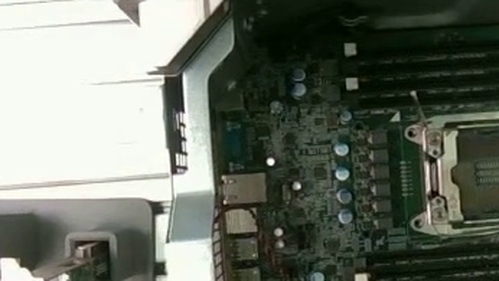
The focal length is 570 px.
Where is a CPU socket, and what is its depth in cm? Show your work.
Position in the image: (491, 167)
Endpoints: (485, 113), (493, 232)
Size in the image = √((493 - 485)² + (232 - 113)²) = 119 px
True size ≈ 7.4 cm
Depth = focal length · true size / size in the image = 570 · 7.4 / 119 = 35.4 cm
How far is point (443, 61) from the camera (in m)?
0.35
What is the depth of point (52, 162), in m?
0.37
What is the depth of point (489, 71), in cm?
34.7
